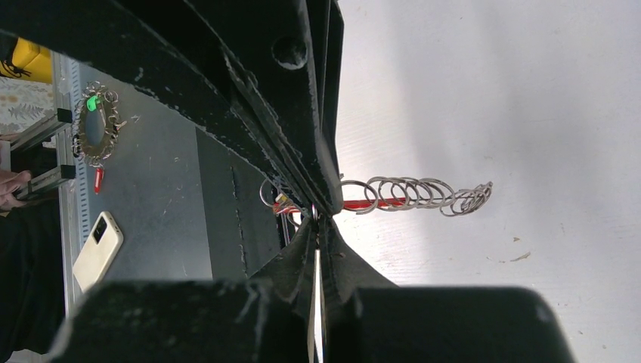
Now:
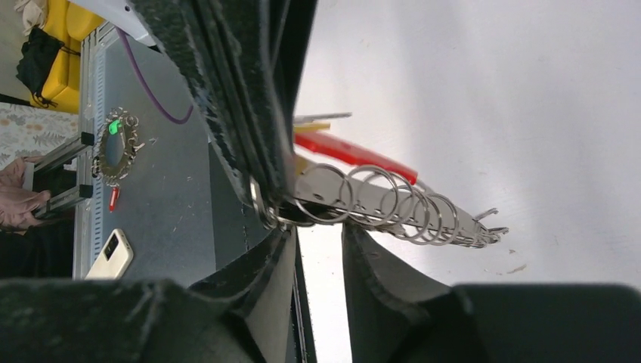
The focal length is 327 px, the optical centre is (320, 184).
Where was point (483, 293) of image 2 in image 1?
on the gripper
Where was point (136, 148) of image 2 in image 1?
[118, 126]
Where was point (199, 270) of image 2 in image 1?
[193, 254]
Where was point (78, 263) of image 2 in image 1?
[67, 246]
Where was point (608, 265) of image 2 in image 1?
[615, 254]
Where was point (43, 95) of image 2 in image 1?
[14, 63]
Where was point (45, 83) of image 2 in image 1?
[15, 50]
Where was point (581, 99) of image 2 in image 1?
[598, 77]
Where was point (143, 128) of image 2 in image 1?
[123, 104]
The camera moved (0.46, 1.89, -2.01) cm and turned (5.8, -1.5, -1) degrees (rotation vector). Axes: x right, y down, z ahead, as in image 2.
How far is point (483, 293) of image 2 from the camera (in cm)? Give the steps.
In image 1: it moves with the camera, so can't triangulate
Depth: about 3.3 cm
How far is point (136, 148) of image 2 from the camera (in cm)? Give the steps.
In image 1: (118, 126)
Lens distortion: small
With the camera's turn undone = (118, 126) rotated by (-5.8, 1.5, 1) degrees = (133, 157)
Disparity in y = 157 - 148 = 9 px, too small to triangulate
Depth: about 65.1 cm
